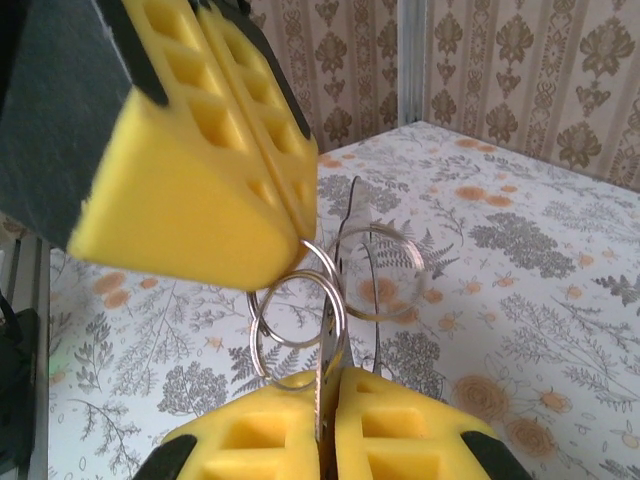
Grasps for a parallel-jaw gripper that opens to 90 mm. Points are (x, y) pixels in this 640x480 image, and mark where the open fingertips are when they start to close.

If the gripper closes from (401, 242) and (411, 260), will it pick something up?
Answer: No

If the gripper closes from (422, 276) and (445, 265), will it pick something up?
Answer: No

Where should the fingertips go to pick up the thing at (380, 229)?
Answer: [[386, 258], [420, 240]]

